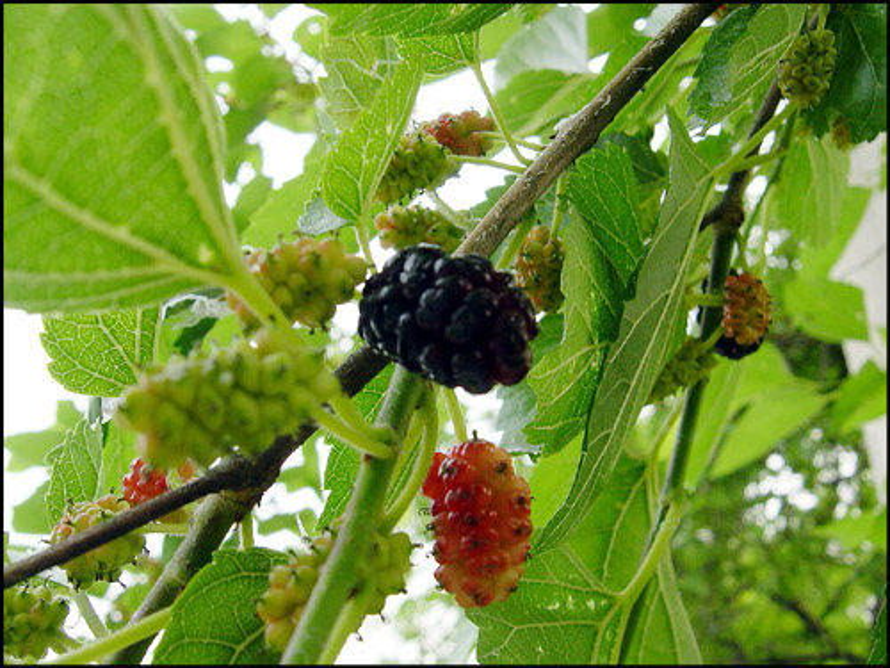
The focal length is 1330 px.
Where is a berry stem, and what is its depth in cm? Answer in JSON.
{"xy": [419, 464], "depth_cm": 16.4}
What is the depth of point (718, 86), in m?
0.214
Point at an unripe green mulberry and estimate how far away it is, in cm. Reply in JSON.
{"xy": [225, 399], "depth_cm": 13.9}
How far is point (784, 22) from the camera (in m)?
0.220
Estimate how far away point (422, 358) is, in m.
0.156
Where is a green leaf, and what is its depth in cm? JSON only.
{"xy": [638, 335], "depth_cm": 19.0}
